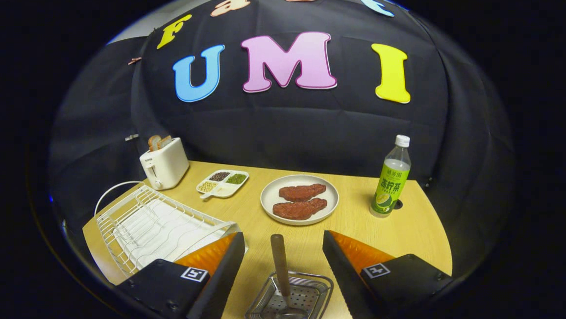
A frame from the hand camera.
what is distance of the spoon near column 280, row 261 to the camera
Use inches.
about 5.2 in
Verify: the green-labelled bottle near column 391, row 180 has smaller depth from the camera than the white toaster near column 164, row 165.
yes
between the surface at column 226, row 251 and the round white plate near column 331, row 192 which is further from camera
the round white plate near column 331, row 192
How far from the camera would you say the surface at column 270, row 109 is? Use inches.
about 21.7 in
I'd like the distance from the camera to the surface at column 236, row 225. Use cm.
about 23.2 cm
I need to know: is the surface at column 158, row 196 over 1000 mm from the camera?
no
